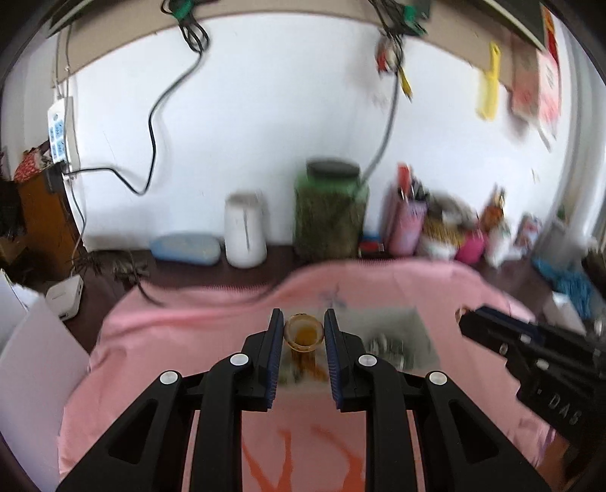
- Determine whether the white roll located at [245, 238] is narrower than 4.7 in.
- Yes.
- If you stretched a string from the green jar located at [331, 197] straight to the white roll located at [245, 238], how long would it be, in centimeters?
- About 15.1 cm.
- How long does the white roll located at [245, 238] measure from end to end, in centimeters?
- About 12.8 cm.
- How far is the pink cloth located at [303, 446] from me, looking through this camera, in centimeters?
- About 17.3 cm.
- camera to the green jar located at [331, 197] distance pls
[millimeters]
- About 337 mm.
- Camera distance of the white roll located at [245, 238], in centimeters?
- About 36.8 cm.
